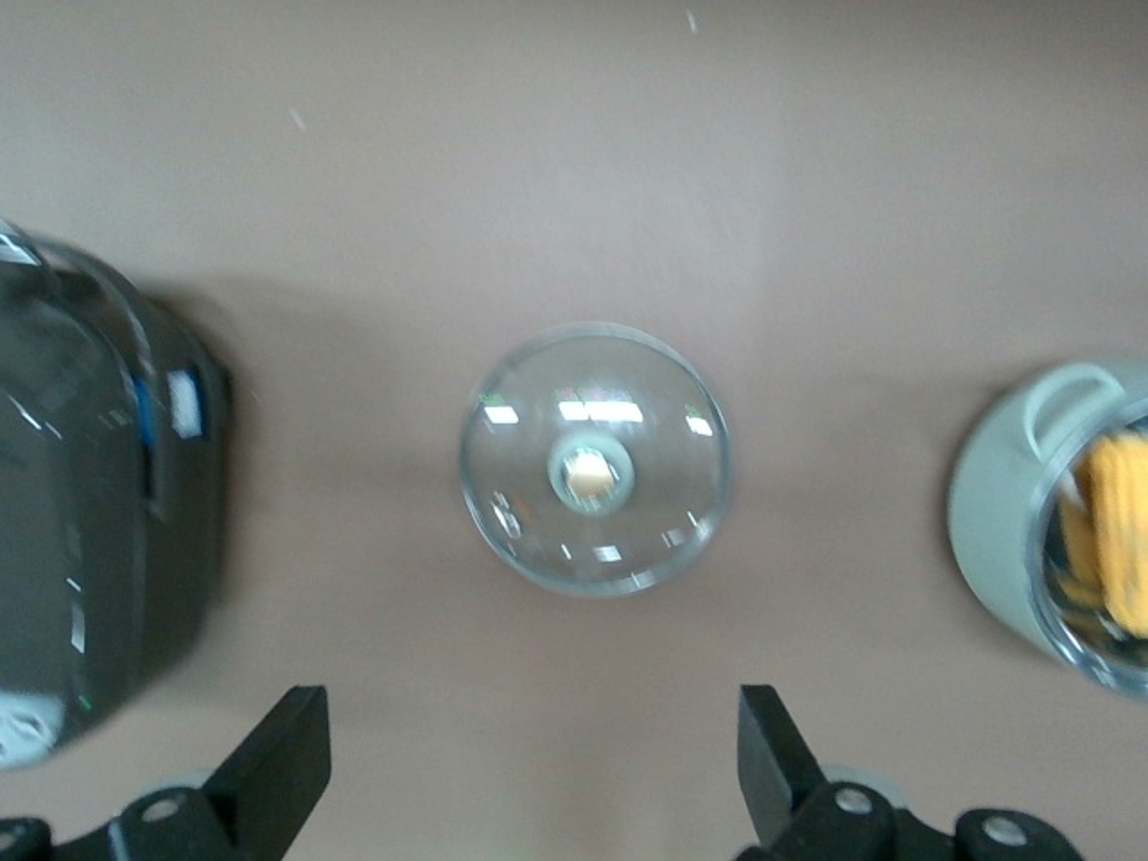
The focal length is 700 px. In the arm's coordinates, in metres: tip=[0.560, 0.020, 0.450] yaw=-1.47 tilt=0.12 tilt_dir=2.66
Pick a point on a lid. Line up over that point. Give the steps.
Lid: at (596, 443)
Going straight down, the gripper lands at: (601, 411)
Gap right in the picture ≈ -0.003 m
Gap up in the picture ≈ -0.022 m
Picture right, in the arm's axes = (cos(yaw), sin(yaw)) = (cos(-1.47), sin(-1.47)) = (0.101, -0.995)
Picture up, in the arm's axes = (-sin(yaw), cos(yaw)) = (0.995, 0.101)
Move = gap right × picture right + gap up × picture up = -0.003 × (0.101, -0.995) + (-0.022) × (0.995, 0.101) = (-0.022, 0.001) m
Goal = tip + move = (0.560, 0.020) + (-0.022, 0.001) = (0.538, 0.021) m
Length of the move = √((-0.022)² + 0.001²) = 0.022 m
Lined up before the move (within 0.02 m)? 0.022 ≥ 0.02, so no
